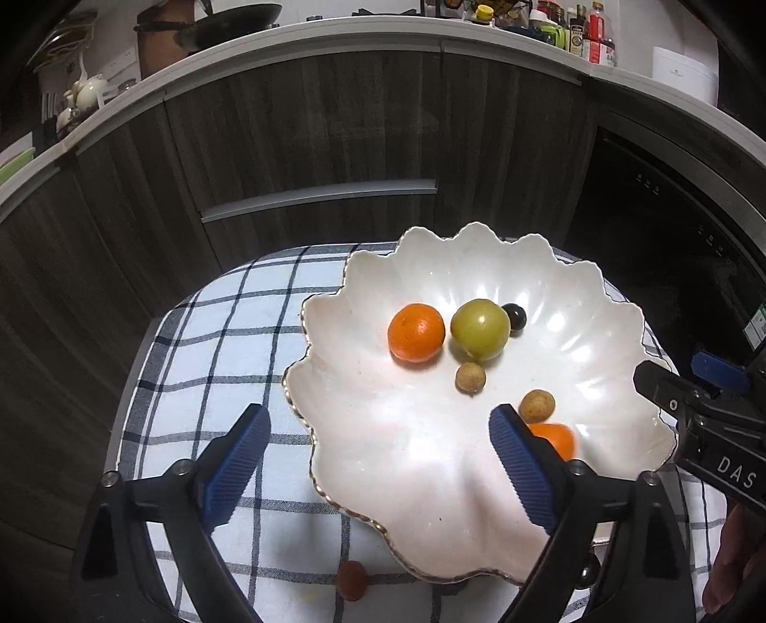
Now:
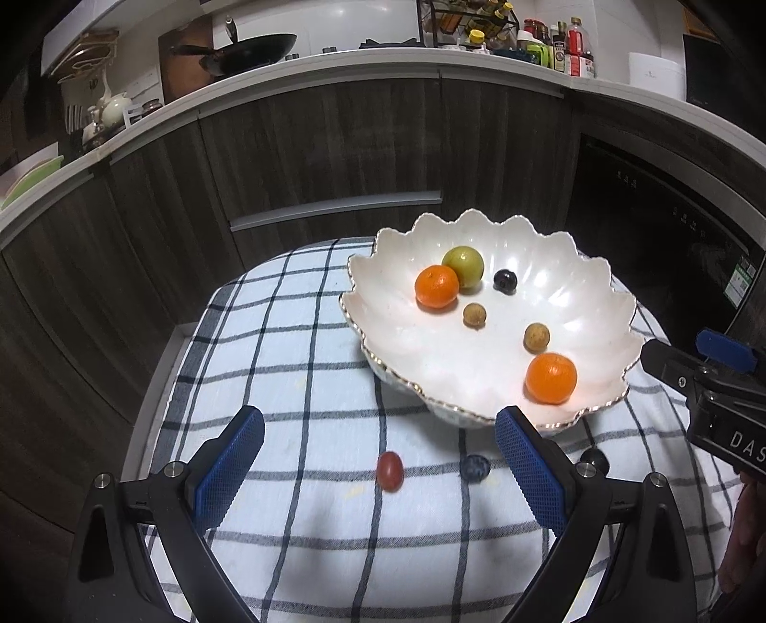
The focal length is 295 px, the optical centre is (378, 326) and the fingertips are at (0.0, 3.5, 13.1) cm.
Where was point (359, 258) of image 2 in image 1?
[319, 299]
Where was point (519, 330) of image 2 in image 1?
[519, 396]
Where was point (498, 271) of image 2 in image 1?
[504, 306]
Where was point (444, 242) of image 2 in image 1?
[438, 267]
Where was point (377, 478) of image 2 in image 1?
[338, 586]
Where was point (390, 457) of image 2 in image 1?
[353, 568]
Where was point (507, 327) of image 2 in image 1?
[507, 391]
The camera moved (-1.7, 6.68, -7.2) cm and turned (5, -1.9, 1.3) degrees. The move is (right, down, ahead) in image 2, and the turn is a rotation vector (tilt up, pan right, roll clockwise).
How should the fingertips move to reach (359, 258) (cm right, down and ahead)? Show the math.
Match in image 1: (319, 299)
Lens distortion: small
Without the rotation = (319, 299) rotated by (-5, 1.9, -1.3) degrees = (329, 326)
Shift in y = 326 - 258 = 68 px
Pixels from centre = 326 - 326 = 0 px
Depth = (focal length · move down - pixels from centre · move ahead) / shift = (295 · 6.68 - 0 · (-7.2)) / 68 = (1970.6 - 0) / 68 = 1970.6 / 68 = 29.0 cm
Right of the camera ≈ -1.9 cm
Down from the camera ≈ -6.9 cm
From the fingertips = (right, down, depth) - fingertips = (-1.9, -6.9, 29.0) - (0.0, 3.5, 13.1) = (-1.9, -10.4, 15.9) cm
Between the fingers? no
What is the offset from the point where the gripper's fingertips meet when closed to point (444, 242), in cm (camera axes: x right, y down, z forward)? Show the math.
Match in image 1: (438, 267)
Lens distortion: small
Without the rotation = (438, 267) rotated by (-5, 1.9, -1.3) degrees = (446, 292)
Shift in y = 292 - 242 = 50 px
Pixels from centre = 292 - 326 = -34 px
Depth = (focal length · move down - pixels from centre · move ahead) / shift = (295 · 6.68 - (-34) · (-7.2)) / 50 = (1970.6 - 244.8) / 50 = 1725.8 / 50 = 34.5 cm
Right of the camera ≈ 8.1 cm
Down from the camera ≈ -10.3 cm
From the fingertips = (right, down, depth) - fingertips = (8.1, -10.3, 34.5) - (0.0, 3.5, 13.1) = (8.1, -13.8, 21.4) cm
Between the fingers? no
